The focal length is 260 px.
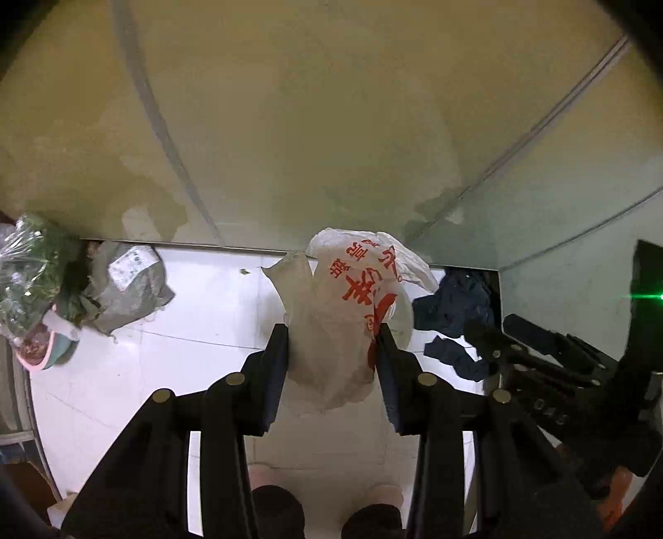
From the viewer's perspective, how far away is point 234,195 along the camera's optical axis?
1.015 feet

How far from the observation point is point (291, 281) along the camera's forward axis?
11.1 cm

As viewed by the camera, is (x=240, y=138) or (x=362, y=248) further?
(x=240, y=138)

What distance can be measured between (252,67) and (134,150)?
0.562 ft

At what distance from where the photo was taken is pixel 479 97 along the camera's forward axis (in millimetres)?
145

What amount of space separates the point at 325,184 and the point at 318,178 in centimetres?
1.3

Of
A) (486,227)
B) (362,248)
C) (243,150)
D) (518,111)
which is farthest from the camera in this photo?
(486,227)

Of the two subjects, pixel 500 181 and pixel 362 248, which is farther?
pixel 500 181

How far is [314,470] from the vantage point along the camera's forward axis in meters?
0.402

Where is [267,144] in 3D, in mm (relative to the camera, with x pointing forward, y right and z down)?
(220, -63, -119)

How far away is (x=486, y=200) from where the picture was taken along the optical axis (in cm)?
30.0

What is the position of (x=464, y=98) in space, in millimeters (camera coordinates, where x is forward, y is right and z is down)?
(151, 107, -137)

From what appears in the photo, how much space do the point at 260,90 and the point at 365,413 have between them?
542 mm

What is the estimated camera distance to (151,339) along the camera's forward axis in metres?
0.412

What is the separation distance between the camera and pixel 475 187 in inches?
10.76

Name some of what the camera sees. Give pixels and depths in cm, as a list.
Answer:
- grey parcel bag (129, 286): 38.6 cm
- white tiled floor (187, 365): 41.5 cm
- cabinet doors (311, 125): 19.8 cm

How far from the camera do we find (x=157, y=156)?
0.213 meters

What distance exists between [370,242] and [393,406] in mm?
77
